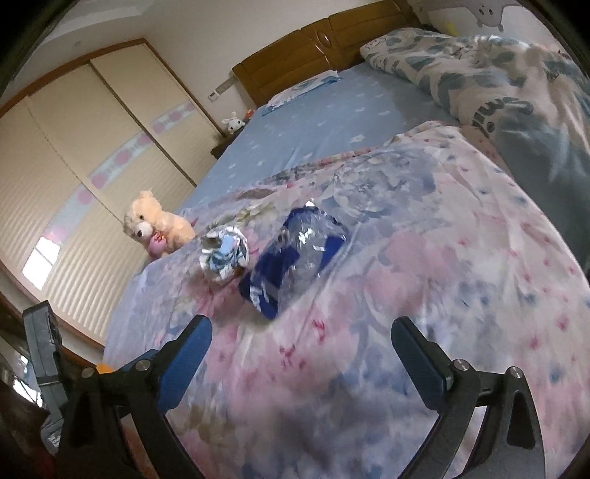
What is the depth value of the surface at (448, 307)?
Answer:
0.120 metres.
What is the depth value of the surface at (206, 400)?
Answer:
0.170 metres.
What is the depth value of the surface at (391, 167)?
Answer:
0.236 metres.
